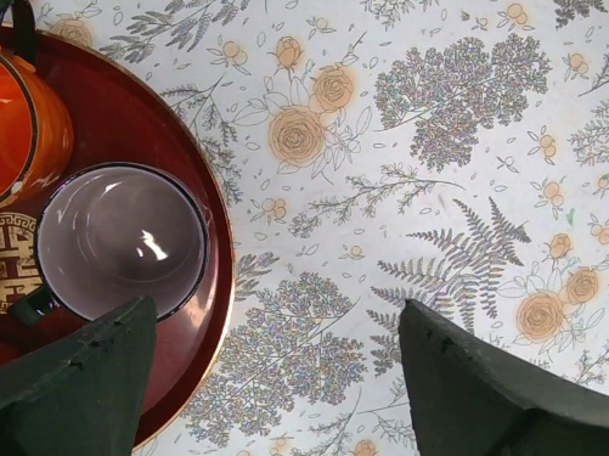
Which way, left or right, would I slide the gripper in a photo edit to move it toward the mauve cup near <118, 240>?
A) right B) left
B
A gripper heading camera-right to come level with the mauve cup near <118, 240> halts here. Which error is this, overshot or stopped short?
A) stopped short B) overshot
B
